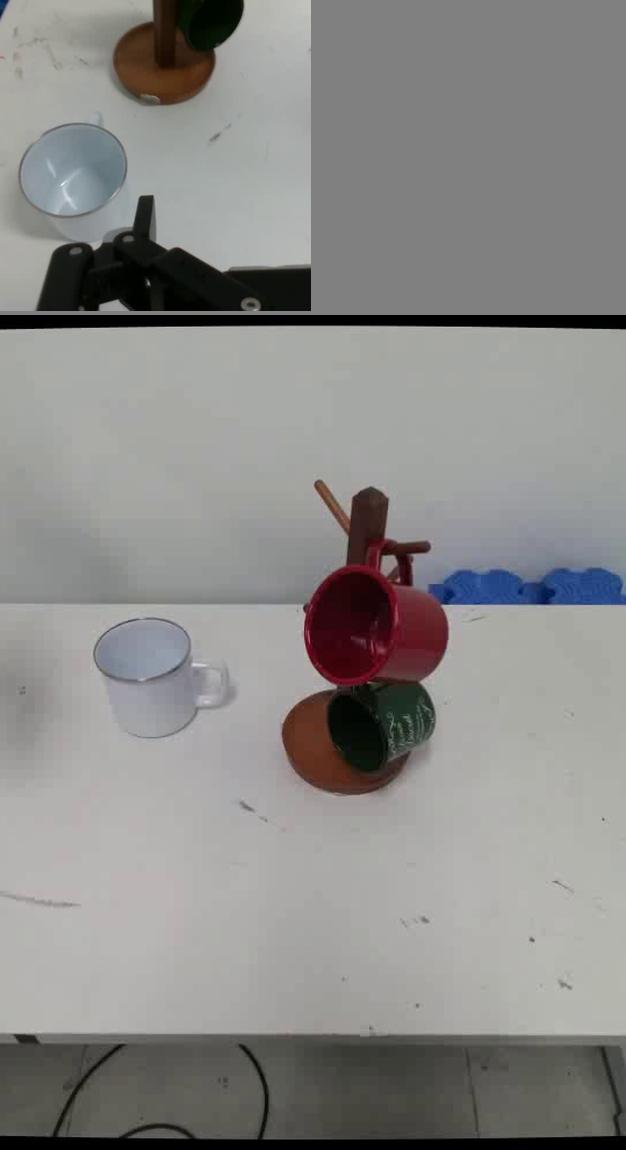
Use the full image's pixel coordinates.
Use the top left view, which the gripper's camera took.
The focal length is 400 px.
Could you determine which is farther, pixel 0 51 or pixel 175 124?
pixel 0 51

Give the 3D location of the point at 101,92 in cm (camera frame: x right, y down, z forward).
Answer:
(-7.4, -8.8, 56.5)

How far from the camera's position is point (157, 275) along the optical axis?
116mm

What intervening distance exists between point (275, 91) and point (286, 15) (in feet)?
0.53

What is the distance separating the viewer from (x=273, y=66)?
59.5 cm

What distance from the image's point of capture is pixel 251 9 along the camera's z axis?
65.8 centimetres

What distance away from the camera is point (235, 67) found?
1.943 feet

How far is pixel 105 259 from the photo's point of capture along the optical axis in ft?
0.45

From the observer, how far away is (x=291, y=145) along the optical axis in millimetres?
526

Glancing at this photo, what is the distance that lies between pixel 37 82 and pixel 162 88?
17.5cm

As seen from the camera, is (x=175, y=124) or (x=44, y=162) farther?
(x=175, y=124)

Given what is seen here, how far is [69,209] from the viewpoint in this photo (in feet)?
1.55

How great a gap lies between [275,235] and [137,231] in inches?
14.24

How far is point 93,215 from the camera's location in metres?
0.40

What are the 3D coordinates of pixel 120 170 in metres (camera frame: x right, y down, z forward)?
(-0.038, 0.016, 0.434)

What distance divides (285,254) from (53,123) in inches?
13.15

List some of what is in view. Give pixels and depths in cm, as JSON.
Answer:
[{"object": "green mug", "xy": [212, 22], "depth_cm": 53.0}]

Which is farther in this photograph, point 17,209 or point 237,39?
point 237,39
